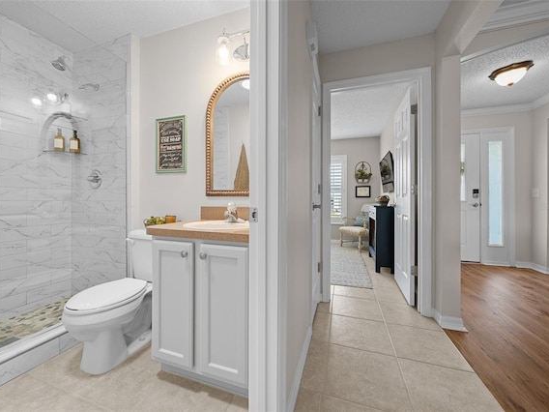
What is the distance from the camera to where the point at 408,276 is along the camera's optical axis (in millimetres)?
2339

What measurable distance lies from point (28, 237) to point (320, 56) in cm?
319

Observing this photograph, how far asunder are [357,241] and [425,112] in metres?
3.66

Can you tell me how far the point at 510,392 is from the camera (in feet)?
4.23

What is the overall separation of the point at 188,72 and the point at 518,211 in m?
4.70

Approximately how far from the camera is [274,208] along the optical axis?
2.98ft

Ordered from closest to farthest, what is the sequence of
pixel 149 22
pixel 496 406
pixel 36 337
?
1. pixel 496 406
2. pixel 36 337
3. pixel 149 22

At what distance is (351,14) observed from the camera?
184cm

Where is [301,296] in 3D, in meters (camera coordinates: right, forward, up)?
(0.15, 1.40, -0.52)

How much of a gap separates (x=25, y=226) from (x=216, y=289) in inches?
84.5

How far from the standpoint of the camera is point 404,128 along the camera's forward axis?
254 centimetres

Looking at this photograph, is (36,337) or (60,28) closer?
(36,337)

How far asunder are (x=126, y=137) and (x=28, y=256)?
4.53 feet

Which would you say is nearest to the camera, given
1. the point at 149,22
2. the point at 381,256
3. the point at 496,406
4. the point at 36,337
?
the point at 496,406

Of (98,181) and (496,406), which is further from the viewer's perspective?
(98,181)

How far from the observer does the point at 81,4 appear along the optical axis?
70.4 inches

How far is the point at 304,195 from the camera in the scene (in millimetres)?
1474

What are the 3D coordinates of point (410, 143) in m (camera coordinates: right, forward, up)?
(1.24, 2.26, 0.57)

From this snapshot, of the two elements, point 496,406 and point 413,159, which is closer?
point 496,406

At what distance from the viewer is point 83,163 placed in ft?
7.49

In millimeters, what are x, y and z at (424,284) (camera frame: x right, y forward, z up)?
(1279, 2109, -674)

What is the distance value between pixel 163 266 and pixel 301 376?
3.23ft

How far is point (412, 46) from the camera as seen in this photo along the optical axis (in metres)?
2.12
